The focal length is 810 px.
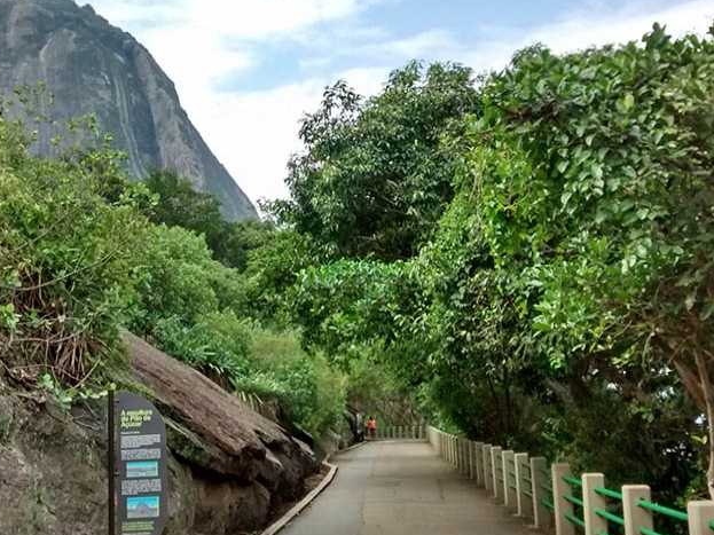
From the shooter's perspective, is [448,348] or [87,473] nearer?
[87,473]

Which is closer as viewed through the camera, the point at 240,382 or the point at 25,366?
the point at 25,366

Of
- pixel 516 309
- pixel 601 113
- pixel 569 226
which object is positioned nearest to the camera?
pixel 601 113

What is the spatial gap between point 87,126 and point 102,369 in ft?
11.0

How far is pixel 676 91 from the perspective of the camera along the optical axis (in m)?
5.42

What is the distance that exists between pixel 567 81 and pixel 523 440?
16.4m

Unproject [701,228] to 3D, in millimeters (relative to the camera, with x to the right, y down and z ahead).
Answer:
(2337, -264, 5492)

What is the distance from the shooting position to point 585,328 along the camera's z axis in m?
7.05

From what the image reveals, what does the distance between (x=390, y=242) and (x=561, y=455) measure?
536 centimetres

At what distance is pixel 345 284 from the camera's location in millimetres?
14119

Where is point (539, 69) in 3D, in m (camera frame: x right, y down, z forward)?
(1.29, -1.41, 5.74)

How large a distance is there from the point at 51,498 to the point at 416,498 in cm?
1161

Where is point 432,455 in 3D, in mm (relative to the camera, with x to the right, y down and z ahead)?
(3270, 8127, 35008)

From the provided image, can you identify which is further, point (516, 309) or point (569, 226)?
point (516, 309)

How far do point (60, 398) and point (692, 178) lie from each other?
542cm

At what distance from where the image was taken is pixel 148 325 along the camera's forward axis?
17.8m

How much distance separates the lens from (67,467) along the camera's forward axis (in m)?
7.16

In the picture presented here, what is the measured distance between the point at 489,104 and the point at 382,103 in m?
11.9

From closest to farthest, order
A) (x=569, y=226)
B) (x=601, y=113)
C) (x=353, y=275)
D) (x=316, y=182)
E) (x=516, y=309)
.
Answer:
(x=601, y=113), (x=569, y=226), (x=516, y=309), (x=353, y=275), (x=316, y=182)

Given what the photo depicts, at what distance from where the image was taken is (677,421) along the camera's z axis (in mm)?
11873

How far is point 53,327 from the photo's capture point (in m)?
8.25

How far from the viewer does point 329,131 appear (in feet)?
57.6

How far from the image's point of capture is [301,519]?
1410 cm
